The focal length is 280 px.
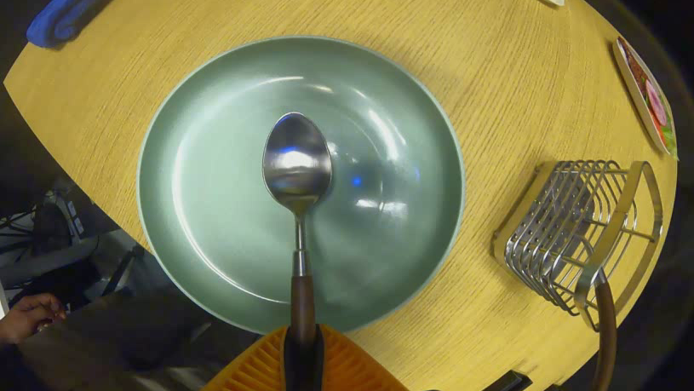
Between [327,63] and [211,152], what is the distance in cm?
10.4

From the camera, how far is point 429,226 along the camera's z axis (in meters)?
0.171

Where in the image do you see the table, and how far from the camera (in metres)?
(478, 63), 0.180 metres

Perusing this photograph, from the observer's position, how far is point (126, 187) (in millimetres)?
181

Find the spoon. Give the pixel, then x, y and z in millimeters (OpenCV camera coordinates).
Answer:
[298,165], at (-27, -20, 158)

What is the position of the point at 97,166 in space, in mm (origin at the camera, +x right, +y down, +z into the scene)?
(-222, -38, 178)

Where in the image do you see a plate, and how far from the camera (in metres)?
[197, 182], 0.173 metres

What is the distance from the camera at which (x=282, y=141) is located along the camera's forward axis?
15.9cm

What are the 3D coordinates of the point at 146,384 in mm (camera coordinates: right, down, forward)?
(-215, 239, 176)

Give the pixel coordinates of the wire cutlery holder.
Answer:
[576, 238]

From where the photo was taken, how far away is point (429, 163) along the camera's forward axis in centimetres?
17.2

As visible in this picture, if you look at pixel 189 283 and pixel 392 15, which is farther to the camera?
pixel 392 15

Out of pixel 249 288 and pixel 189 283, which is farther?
pixel 249 288

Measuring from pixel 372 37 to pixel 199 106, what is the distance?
0.449 feet

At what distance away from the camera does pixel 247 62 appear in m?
0.156

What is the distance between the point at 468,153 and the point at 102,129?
1.012 ft

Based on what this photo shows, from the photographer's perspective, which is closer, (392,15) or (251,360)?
(251,360)

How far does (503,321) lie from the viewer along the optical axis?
0.650 ft

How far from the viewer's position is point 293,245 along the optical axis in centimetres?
18.2

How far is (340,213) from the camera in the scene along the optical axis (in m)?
0.181

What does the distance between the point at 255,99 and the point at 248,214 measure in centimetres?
9.0
